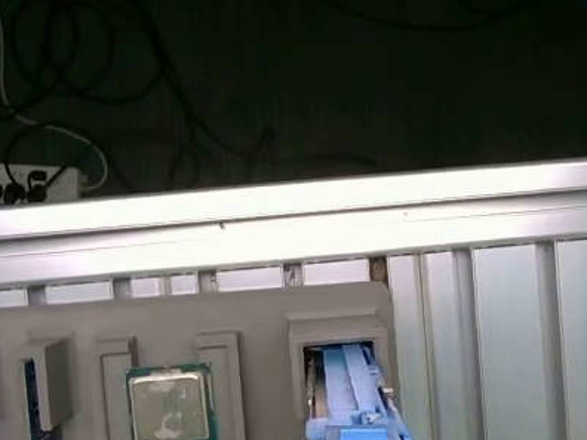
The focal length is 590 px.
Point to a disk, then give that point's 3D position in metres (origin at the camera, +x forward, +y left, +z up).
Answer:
[350,390], at (0.175, -0.017, -0.052)

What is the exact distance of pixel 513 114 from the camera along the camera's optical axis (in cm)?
108.9

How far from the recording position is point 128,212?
27.6 centimetres

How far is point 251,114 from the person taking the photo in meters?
1.101

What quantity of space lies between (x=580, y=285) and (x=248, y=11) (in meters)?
0.953

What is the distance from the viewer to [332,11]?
1094 mm

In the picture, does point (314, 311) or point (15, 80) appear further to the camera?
point (15, 80)

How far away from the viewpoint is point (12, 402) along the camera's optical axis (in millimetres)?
267

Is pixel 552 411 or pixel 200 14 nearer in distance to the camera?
pixel 552 411

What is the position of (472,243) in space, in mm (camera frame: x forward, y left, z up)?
(271, -84, -11)

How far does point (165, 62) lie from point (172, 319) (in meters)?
0.922

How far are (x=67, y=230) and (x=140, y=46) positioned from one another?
2.988ft

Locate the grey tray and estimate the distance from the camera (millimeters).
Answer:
(245, 322), 266 millimeters

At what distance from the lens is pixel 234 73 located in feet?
3.614

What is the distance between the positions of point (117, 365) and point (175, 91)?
0.910 m

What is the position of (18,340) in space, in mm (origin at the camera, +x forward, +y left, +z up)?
(268, 124, -54)

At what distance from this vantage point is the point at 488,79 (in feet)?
3.575

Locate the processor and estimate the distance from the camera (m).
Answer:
[168,408], 0.255 m

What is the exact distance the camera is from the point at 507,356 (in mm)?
271

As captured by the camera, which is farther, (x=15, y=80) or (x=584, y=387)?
(x=15, y=80)
